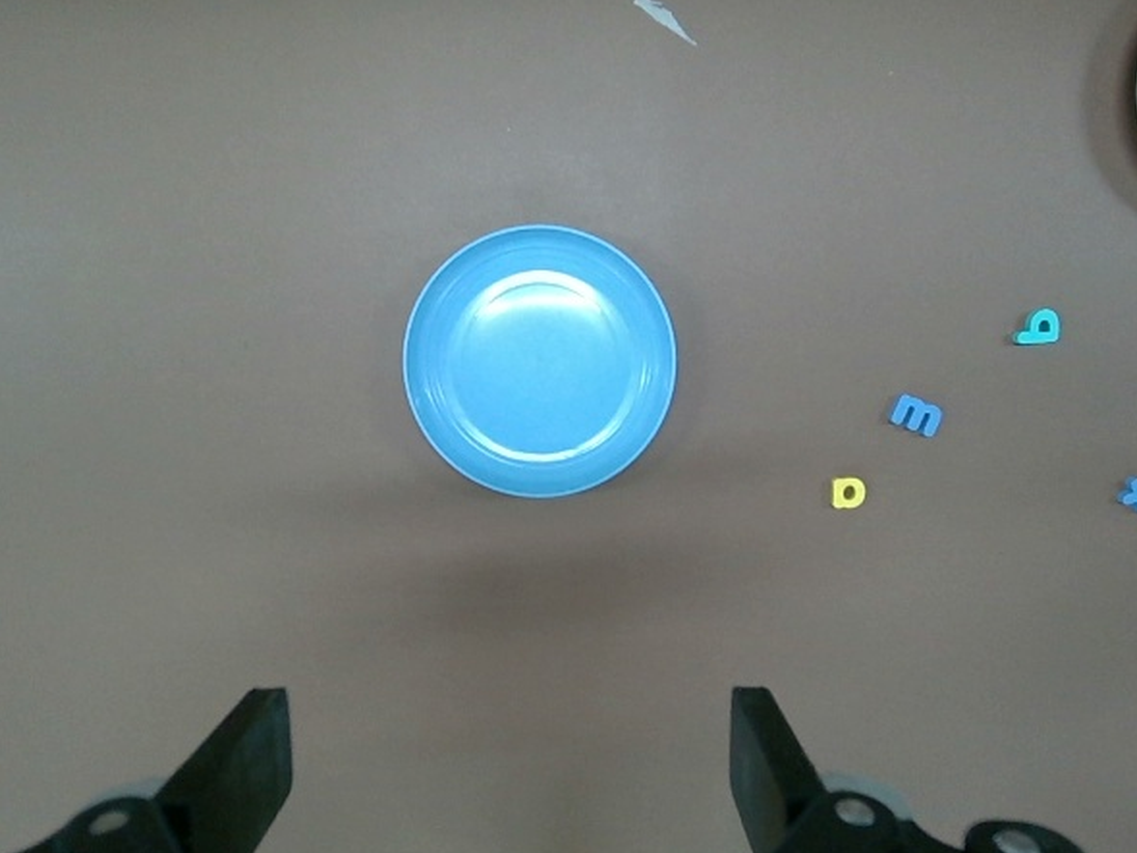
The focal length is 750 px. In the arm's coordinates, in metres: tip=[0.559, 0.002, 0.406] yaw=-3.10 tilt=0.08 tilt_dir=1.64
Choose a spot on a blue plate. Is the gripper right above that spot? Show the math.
Blue plate: pixel (539, 340)
Going straight down, the gripper lands at: (545, 414)
Offset right in the image ~ -0.004 m
Offset up in the image ~ 0.055 m
Image right, in the arm's axes = (cos(yaw), sin(yaw)) = (cos(-3.10), sin(-3.10)) = (-0.999, -0.042)
Image up, in the arm's axes = (-sin(yaw), cos(yaw)) = (0.042, -0.999)
Move = offset right * image right + offset up * image up = -0.004 * (-0.999, -0.042) + 0.055 * (0.042, -0.999) = (0.006, -0.055) m
Target = tip + move = (0.559, 0.002) + (0.006, -0.055) = (0.565, -0.053) m
Length of the move = sqrt(0.006**2 + (-0.055)**2) = 0.055 m
Lined up (within 0.02 m)? 0.055 >= 0.02, so no
